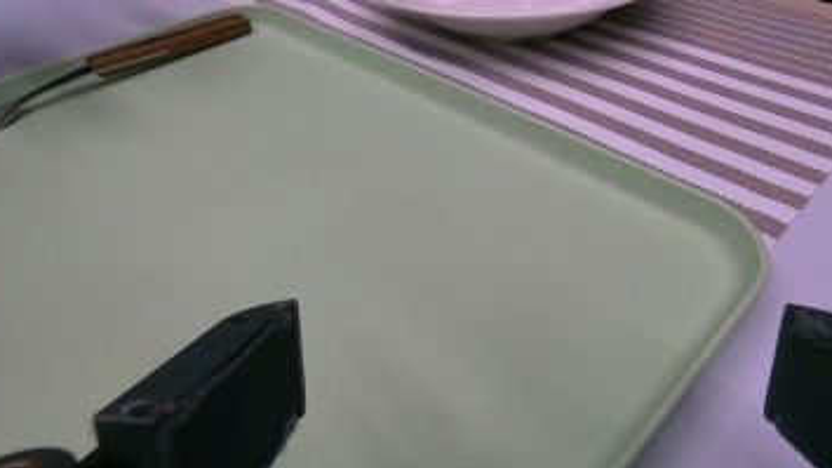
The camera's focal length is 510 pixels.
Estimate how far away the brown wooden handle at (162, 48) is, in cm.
29.9
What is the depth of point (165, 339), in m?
0.174
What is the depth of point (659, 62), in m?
0.297
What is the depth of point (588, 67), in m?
0.296
